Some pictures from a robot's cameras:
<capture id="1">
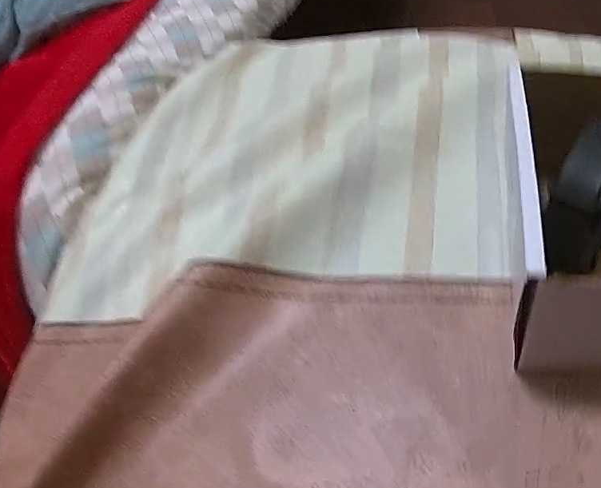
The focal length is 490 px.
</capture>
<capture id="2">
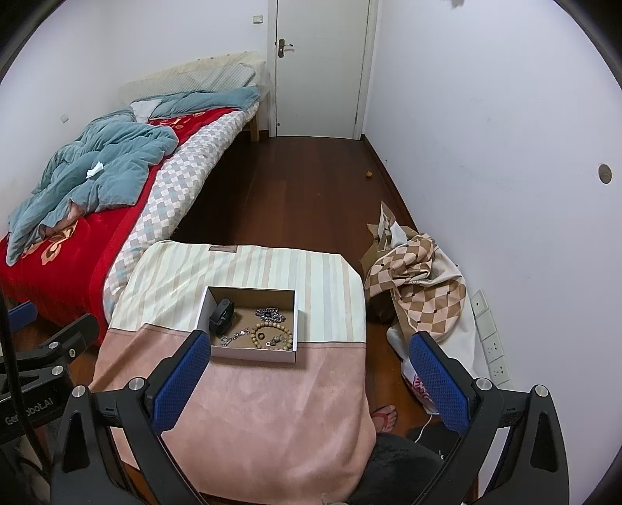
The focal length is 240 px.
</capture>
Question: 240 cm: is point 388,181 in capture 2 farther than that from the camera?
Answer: No

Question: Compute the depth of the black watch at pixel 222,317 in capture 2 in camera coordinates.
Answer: It's 42 cm away.

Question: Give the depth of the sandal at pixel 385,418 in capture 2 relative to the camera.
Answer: The sandal at pixel 385,418 in capture 2 sits about 66 cm away.

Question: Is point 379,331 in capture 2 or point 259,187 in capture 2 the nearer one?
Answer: Closer: point 379,331 in capture 2

